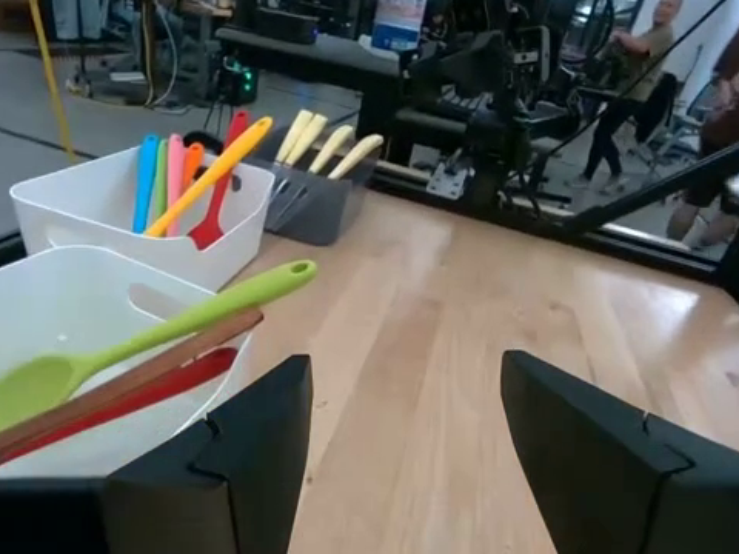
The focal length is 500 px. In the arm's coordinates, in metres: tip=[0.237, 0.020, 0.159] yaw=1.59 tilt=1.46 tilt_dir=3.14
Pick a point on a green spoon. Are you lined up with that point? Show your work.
Green spoon: at (42, 382)
Where the gripper would land if it went straight down: below the picture
Error right in the picture ≈ -0.157 m
Error up in the picture ≈ 0.125 m
Picture right, in the arm's axes = (cos(yaw), sin(yaw)) = (cos(1.59), sin(1.59)) = (-0.019, 1.000)
Picture up, in the arm's axes = (-sin(yaw), cos(yaw)) = (-1.000, -0.019)
Move = error right × picture right + error up × picture up = -0.157 × (-0.019, 1.000) + 0.125 × (-1.000, -0.019) = (-0.122, -0.159) m
Target = tip + move = (0.237, 0.020) + (-0.122, -0.159) = (0.115, -0.139) m
Length of the move = √((-0.122)² + (-0.159)²) = 0.200 m
Lined up (within 0.02 m)? 0.200 ≥ 0.02, so no
